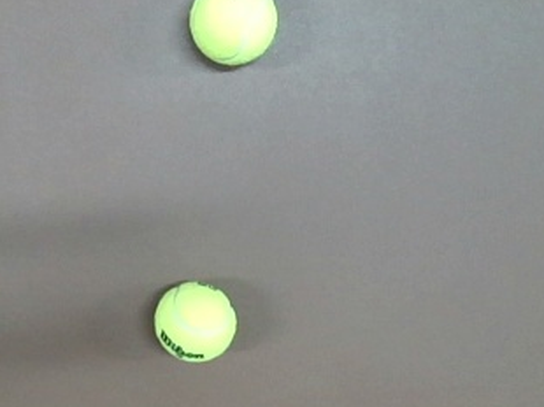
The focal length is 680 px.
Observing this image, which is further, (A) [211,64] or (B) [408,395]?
(B) [408,395]

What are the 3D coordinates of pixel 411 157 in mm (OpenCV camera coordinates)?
(117, -39, 609)

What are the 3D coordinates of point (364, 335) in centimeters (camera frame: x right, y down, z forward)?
(8.1, 12.1, 62.6)

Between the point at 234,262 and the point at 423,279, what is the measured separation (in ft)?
0.555

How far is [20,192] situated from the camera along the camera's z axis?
57.1cm

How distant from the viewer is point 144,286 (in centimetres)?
59.6

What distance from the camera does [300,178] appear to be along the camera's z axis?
0.600m

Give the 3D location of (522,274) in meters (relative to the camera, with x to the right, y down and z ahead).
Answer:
(0.218, 0.064, 0.635)

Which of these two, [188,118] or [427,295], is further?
[427,295]

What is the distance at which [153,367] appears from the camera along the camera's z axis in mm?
607

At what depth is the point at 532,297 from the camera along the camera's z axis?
2.097 ft

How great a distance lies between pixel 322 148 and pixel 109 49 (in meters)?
0.198

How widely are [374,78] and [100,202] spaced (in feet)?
0.839

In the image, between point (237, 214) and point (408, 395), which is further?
point (408, 395)

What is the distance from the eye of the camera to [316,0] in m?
0.582

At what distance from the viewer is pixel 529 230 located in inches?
24.80

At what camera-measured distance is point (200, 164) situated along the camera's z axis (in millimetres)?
588

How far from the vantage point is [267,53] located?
0.582 metres

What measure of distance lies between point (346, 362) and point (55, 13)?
399mm

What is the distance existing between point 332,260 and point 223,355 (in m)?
0.130

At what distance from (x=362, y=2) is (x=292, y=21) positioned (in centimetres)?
5.9
